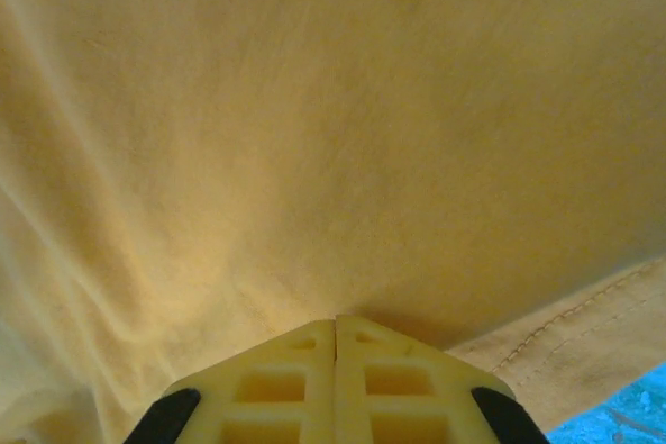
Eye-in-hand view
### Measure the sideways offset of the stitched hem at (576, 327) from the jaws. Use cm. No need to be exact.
From here, 5 centimeters to the right.

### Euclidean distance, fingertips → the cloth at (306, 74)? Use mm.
roughly 56 millimeters

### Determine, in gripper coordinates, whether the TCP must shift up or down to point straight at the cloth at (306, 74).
Shift up.

